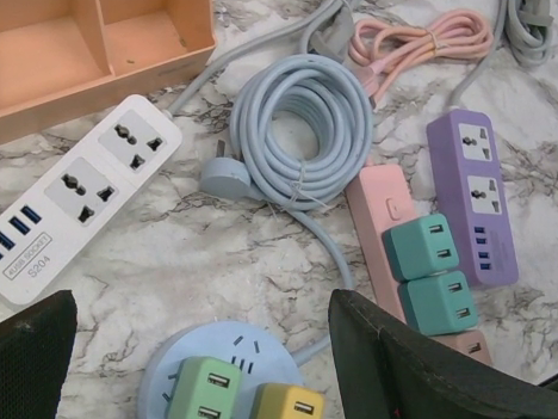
If the photo were rotated 180 degrees, which side of the white power strip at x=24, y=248 would the yellow plug be on, left or right?
Answer: left
If I draw an arrow from the yellow plug to the gripper, does it point left or right?
Answer: left
